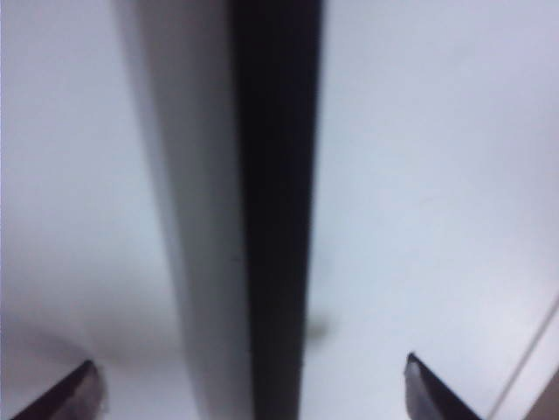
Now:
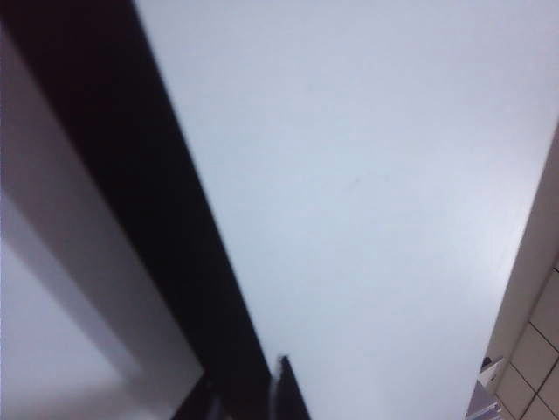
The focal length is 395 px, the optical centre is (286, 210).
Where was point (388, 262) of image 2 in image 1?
out of view
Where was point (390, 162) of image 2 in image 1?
out of view
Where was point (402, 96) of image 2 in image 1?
out of view
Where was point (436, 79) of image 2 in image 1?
out of view
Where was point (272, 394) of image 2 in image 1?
on the gripper
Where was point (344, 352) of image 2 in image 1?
out of view
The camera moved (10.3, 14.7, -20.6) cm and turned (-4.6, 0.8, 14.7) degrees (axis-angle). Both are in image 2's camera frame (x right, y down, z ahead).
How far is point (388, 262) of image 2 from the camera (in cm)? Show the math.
Same point in image 1: out of view, so can't triangulate
Depth by eye ≈ 13.5 cm
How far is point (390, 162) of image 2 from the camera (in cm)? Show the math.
Same point in image 1: out of view, so can't triangulate
Depth by eye ≈ 11.2 cm
